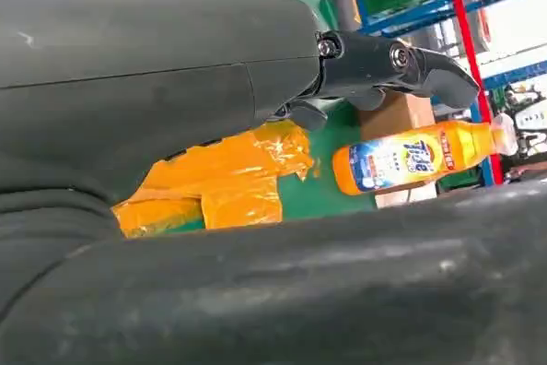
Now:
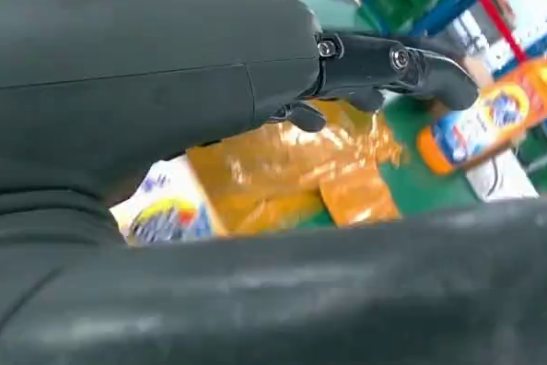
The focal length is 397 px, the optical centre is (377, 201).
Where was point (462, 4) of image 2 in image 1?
[444, 12]
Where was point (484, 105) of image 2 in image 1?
[403, 147]
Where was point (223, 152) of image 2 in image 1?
hidden
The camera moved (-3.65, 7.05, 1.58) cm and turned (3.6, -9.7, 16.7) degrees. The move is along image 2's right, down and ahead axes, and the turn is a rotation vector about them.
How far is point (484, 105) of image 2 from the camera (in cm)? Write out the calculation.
Same point in image 1: (403, 147)
Lens distortion: small
With the camera's turn undone = (403, 147) rotated by (-3.6, 9.7, -16.7) degrees = (457, 156)
Parallax in y = 156 - 105 = 51 px
Pixels from centre = 156 - 201 = -45 px
Depth = (focal length · move down - pixels from centre · move ahead) / parallax = (397 · 7.05 - (-45) · 1.58) / 51 = (2798.85 - (-71.1)) / 51 = 2869.95 / 51 = 56.3 cm
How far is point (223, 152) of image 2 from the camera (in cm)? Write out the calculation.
Same point in image 1: hidden, so can't triangulate
Depth ≈ 30.1 cm
